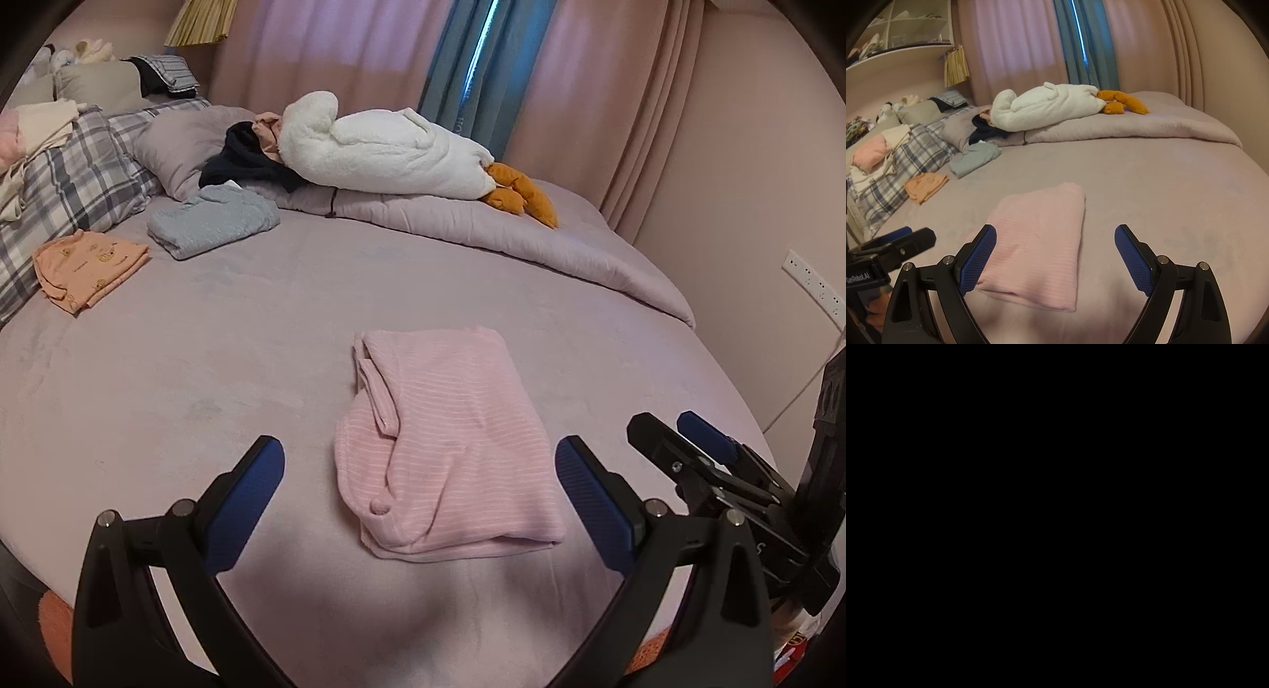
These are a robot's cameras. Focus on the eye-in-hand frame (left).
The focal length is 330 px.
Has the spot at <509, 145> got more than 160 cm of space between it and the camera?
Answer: no
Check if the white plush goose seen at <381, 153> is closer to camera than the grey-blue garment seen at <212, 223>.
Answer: no
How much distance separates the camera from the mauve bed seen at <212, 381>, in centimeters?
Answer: 27.0 cm
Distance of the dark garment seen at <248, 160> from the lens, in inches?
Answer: 21.0 in
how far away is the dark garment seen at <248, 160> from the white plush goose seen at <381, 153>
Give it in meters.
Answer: 0.291 m
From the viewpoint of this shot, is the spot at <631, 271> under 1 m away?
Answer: yes
